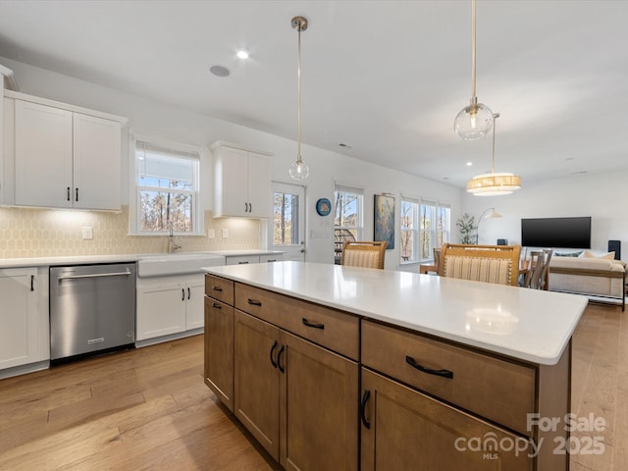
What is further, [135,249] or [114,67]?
[135,249]

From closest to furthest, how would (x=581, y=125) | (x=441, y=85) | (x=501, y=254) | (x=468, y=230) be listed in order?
(x=501, y=254), (x=441, y=85), (x=581, y=125), (x=468, y=230)

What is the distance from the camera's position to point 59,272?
2535 millimetres

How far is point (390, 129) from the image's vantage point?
14.2 ft

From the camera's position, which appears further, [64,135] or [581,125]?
[581,125]

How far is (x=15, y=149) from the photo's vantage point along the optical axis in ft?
8.28

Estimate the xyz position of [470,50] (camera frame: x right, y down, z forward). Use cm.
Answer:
(133, -158, 246)

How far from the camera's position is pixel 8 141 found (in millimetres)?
2488

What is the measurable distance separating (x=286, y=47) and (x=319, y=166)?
2.87 meters

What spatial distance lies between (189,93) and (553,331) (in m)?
3.75

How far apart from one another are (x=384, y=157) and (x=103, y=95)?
15.1 ft

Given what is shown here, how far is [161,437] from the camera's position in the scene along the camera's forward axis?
1720mm

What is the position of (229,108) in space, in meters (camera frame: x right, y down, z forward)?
(-1.08, -1.61, 3.66)

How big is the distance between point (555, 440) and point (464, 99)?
3.48m

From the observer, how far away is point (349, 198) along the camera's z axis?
5.97 meters

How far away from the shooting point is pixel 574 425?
6.09 feet

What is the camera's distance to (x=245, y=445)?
1.65 meters

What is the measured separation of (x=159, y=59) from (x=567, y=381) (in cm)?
355

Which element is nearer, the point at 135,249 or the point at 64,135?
the point at 64,135

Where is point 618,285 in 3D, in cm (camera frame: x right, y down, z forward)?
(495, 80, 469)

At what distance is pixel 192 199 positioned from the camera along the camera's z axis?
12.7 ft

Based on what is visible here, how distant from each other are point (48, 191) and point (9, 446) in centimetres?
205

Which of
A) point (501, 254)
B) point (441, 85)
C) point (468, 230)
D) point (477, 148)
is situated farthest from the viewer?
point (468, 230)
